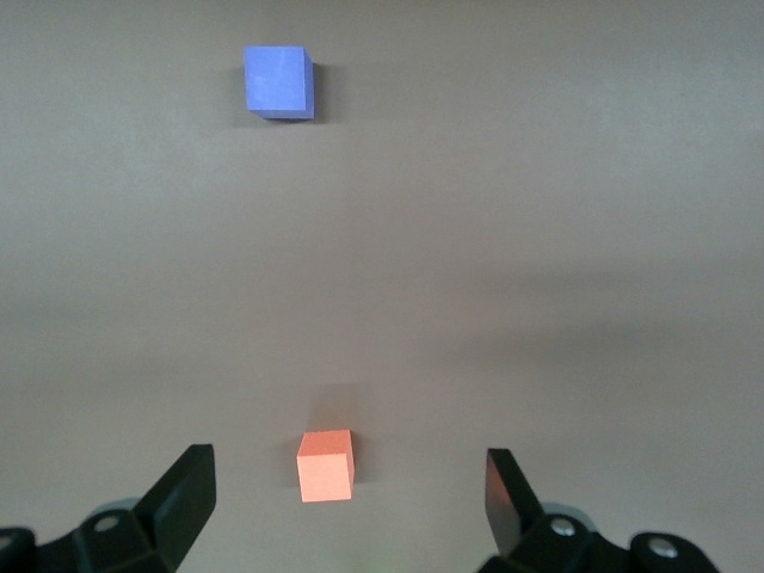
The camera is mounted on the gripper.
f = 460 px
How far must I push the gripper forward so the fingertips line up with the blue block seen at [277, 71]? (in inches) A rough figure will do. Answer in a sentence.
In the pointing direction, the distance still to close between the jaws and the blue block seen at [277, 71] is 13 inches.
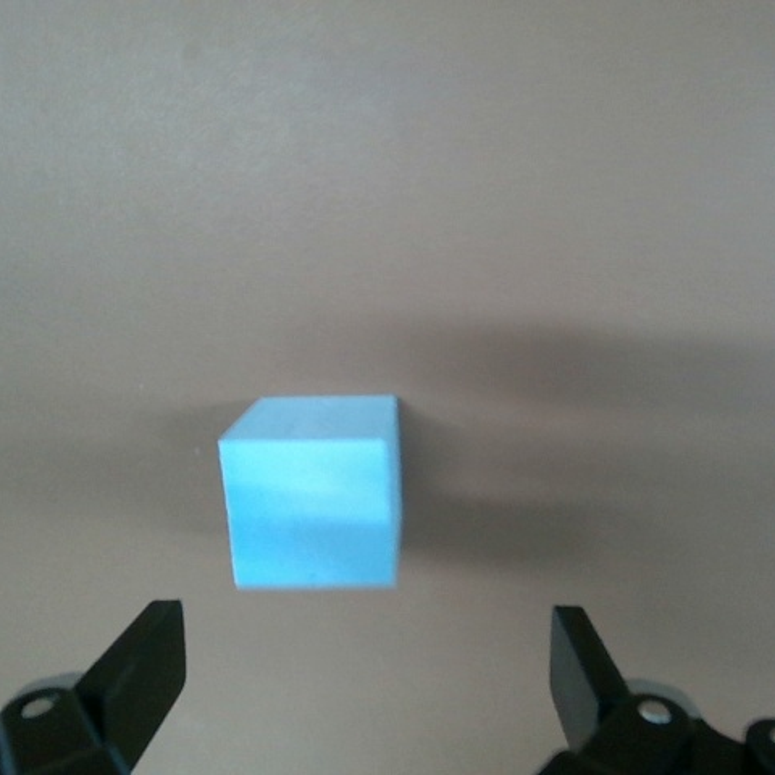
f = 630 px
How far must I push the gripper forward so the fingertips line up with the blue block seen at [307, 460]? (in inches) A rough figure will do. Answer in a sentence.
In the pointing direction, the distance still to close between the jaws and the blue block seen at [307, 460] is 2 inches.
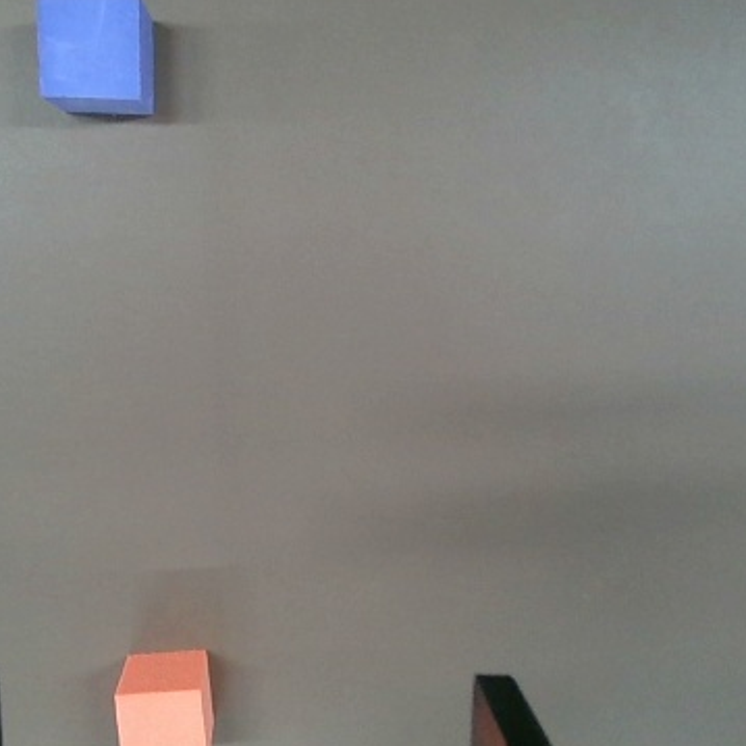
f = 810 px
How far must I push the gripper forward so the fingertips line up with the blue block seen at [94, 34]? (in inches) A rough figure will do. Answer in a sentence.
In the pointing direction, the distance still to close between the jaws and the blue block seen at [94, 34] is 13 inches.
